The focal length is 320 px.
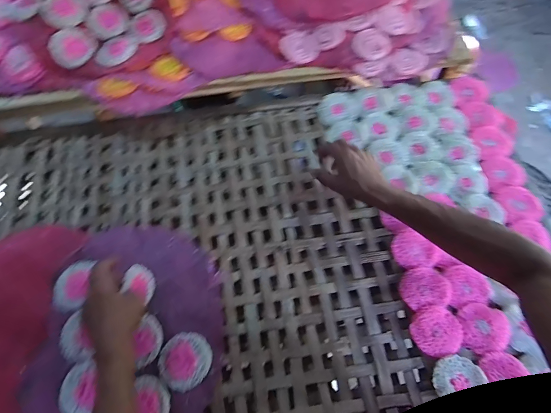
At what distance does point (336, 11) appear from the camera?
2.233 ft

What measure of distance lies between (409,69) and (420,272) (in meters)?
0.42

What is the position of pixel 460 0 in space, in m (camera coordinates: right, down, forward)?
(1.268, -1.419, 2.166)

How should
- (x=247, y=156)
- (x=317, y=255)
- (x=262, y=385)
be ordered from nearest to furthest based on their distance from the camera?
(x=262, y=385), (x=317, y=255), (x=247, y=156)

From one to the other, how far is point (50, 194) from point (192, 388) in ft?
1.58

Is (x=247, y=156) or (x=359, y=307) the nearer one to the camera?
(x=359, y=307)

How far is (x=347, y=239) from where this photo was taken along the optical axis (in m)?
0.58

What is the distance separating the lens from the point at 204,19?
0.69 metres

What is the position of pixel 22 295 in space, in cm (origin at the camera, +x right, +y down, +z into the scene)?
(-44.1, 15.6, 55.0)

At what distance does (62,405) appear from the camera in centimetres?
46.8

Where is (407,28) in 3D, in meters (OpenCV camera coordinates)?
(0.294, -0.398, 0.703)

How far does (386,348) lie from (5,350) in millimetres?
619

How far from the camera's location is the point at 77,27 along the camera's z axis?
2.195 ft

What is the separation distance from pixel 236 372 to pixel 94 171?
1.610 feet

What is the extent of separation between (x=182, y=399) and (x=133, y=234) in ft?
0.96

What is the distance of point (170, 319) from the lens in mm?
535

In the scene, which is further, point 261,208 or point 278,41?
point 278,41

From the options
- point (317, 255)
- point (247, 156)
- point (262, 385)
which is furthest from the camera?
point (247, 156)

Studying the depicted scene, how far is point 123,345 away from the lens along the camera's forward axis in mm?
440

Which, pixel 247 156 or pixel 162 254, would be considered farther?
pixel 247 156

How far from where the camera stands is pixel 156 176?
64.9cm

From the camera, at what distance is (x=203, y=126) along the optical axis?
689mm

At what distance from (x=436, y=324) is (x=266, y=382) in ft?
0.95
